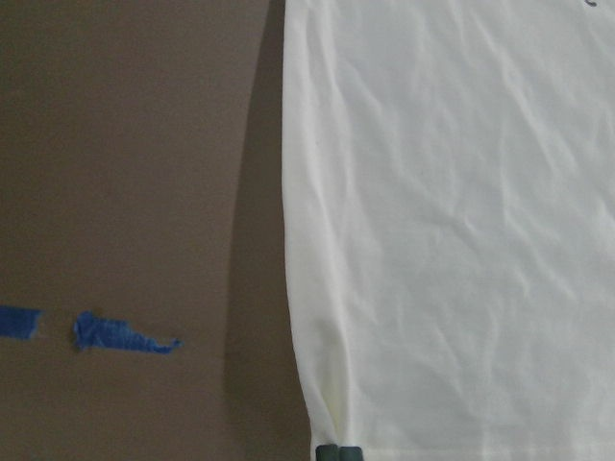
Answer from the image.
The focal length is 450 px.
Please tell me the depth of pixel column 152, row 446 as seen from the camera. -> roughly 16.2 cm
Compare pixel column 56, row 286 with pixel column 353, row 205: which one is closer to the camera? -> pixel column 56, row 286
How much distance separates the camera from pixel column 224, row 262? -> roughly 17.7 cm
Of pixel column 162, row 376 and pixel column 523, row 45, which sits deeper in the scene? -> pixel column 523, row 45
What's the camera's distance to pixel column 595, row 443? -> roughly 22.9 cm
